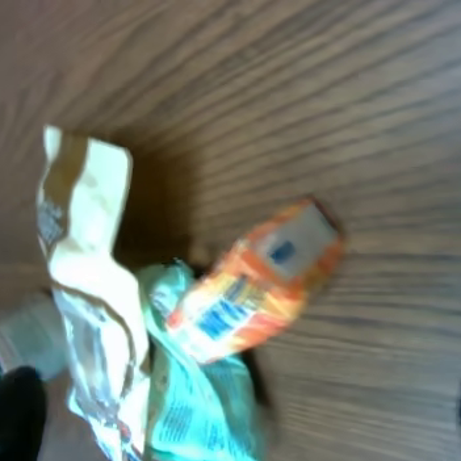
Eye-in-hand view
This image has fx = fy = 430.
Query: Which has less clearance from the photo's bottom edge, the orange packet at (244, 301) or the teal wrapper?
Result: the teal wrapper
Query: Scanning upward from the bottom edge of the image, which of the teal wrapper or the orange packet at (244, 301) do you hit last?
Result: the orange packet
